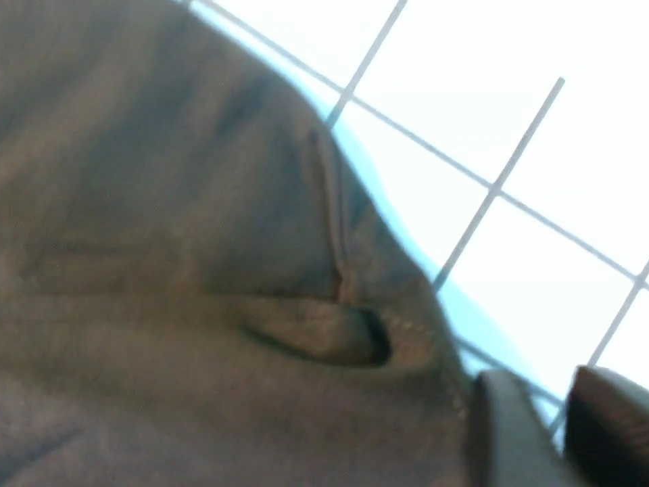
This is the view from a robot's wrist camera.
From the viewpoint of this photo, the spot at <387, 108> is 200 mm away.
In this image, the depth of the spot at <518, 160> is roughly 202 mm.
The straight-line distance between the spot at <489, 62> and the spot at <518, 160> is 33 mm.
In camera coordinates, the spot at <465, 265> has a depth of 203 mm.
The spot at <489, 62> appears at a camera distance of 200 mm.
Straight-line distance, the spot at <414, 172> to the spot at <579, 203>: 55 mm.
